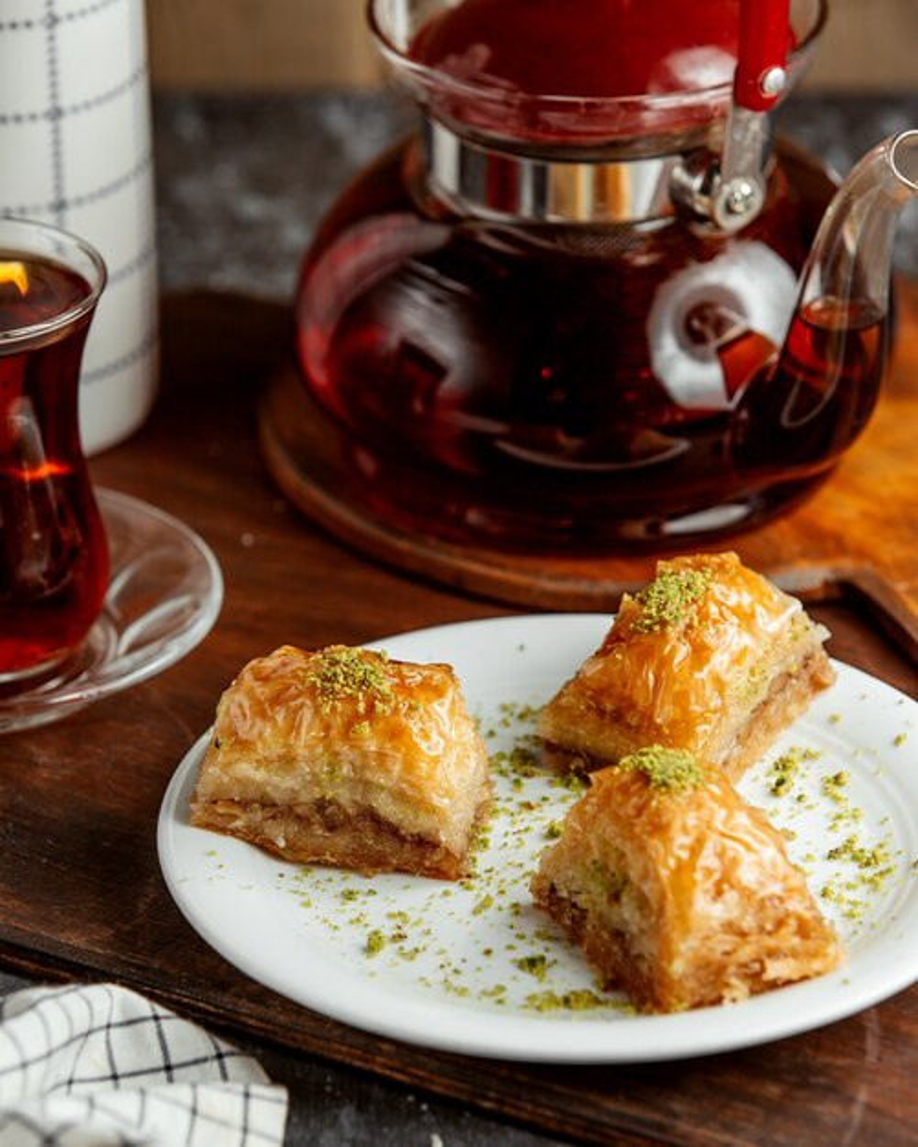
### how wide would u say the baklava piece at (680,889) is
roughly 4.0 centimetres

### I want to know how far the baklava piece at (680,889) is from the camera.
roughly 51.7 centimetres

